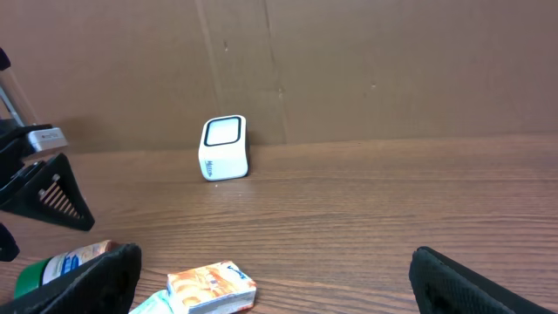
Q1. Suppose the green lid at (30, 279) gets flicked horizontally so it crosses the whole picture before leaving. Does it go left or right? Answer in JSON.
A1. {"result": "right"}

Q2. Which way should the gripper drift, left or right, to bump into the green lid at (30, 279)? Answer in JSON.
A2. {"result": "left"}

